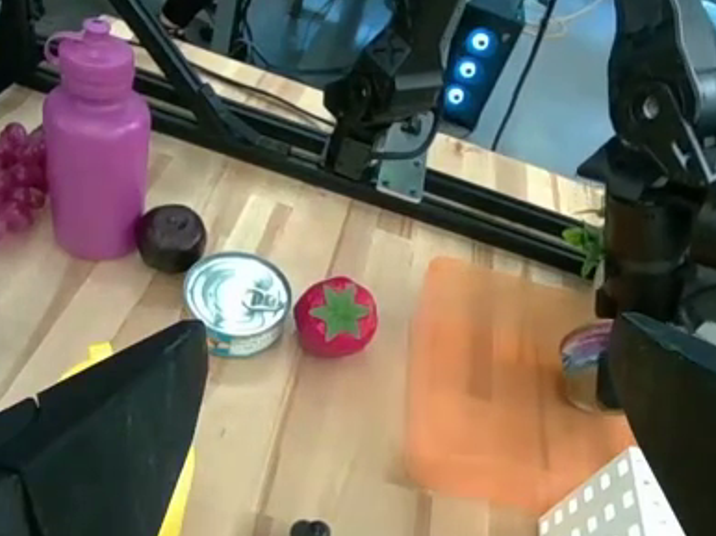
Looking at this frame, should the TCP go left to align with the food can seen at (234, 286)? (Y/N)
Y

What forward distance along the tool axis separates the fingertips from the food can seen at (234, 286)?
about 34.4 centimeters

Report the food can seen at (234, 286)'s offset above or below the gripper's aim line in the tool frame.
14.3 centimeters down

